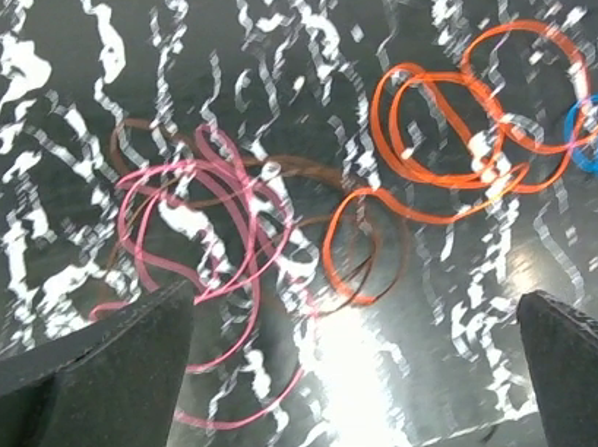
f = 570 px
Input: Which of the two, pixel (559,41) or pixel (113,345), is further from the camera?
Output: pixel (559,41)
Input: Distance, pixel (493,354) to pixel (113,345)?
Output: 0.333 m
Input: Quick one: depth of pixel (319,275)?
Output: 0.378 m
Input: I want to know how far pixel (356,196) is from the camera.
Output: 0.390 m
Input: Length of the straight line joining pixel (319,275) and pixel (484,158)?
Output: 0.150 m
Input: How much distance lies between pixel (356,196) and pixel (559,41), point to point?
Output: 0.213 m
